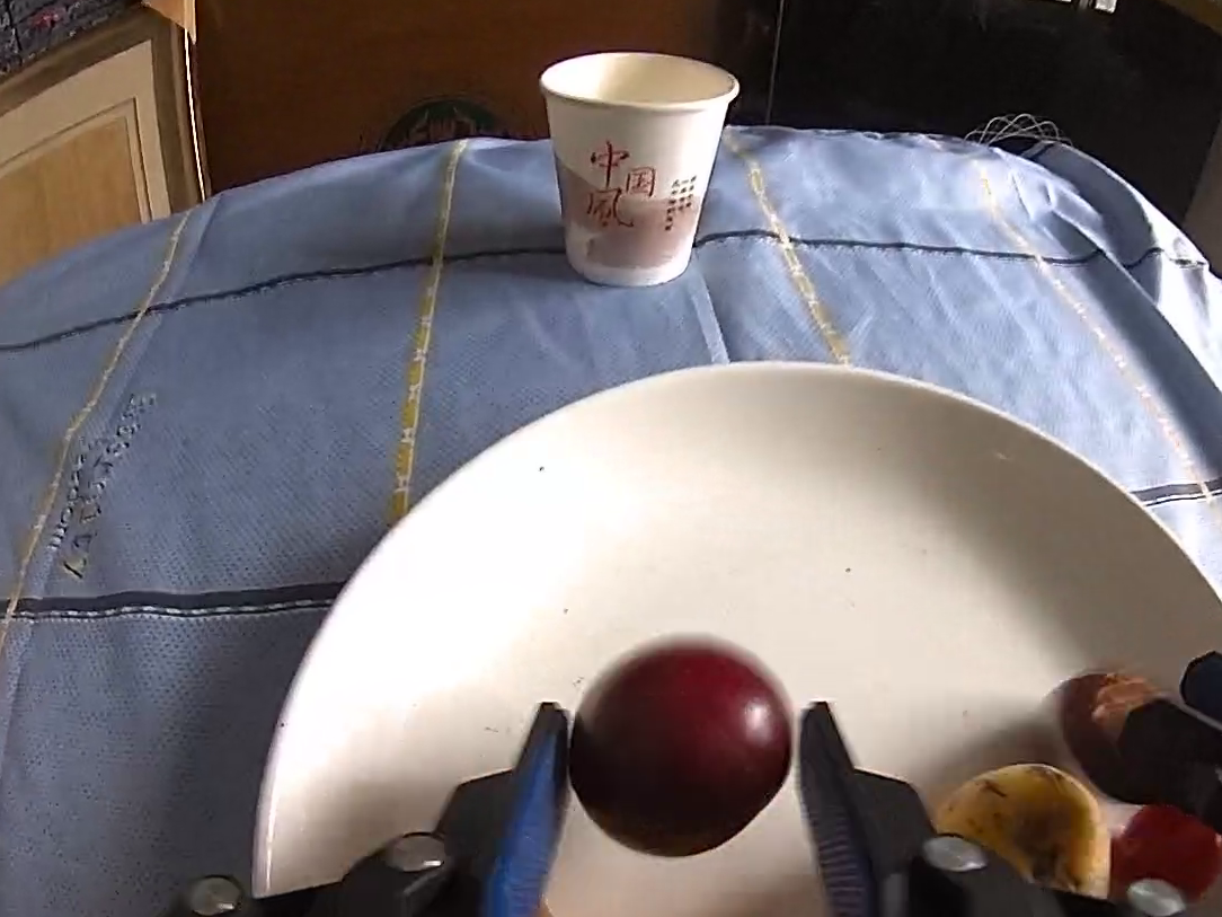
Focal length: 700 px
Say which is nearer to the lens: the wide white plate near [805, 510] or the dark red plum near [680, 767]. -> The dark red plum.
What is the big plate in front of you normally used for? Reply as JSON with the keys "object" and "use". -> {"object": "plate", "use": "holding and serving food"}
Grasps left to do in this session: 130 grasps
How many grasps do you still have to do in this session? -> 130 grasps
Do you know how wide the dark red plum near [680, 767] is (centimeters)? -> Approx. 3.9 cm.
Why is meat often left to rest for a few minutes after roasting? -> Resting lets the juices settle back through the meat, so less runs out when it is carved.
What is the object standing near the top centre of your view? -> It is a white paper cup with red Chinese characters printed on it.
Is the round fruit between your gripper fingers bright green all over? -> No, the round fruit between my gripper fingers is dark red, not green.
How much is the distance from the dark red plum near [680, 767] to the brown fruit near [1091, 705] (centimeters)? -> Approx. 10.8 cm.
